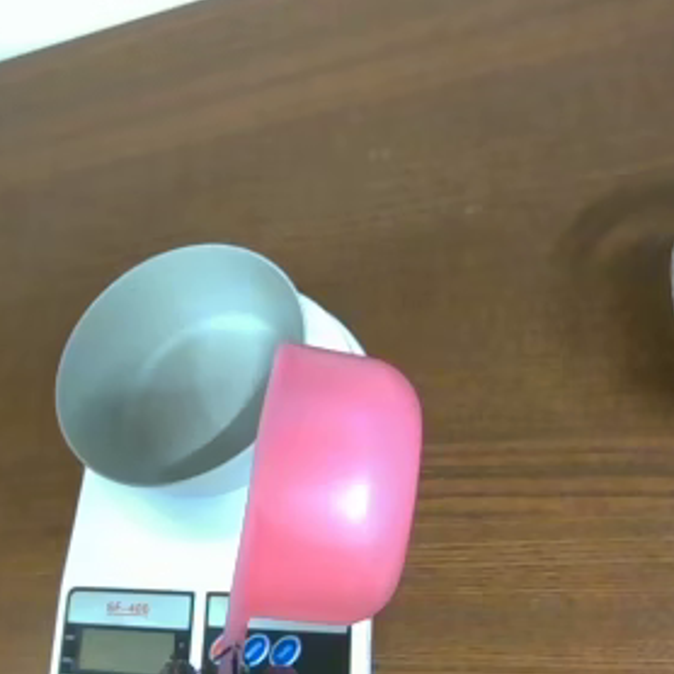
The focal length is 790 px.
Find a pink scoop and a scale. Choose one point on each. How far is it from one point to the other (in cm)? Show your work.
Pink scoop: pixel (338, 442), depth ~ 10.8 cm
Scale: pixel (156, 537), depth ~ 38.1 cm
Difference in the image plane ~ 7.8 cm
Depth difference = 38.1 - 10.8 = 27.3 cm
Total distance = sqrt(difference in the image plane**2 + depth difference**2) = sqrt(7.8**2 + 27.3**2) = 28.4 cm
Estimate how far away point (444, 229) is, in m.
0.431
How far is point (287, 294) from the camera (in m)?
0.343
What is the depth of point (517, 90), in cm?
45.5
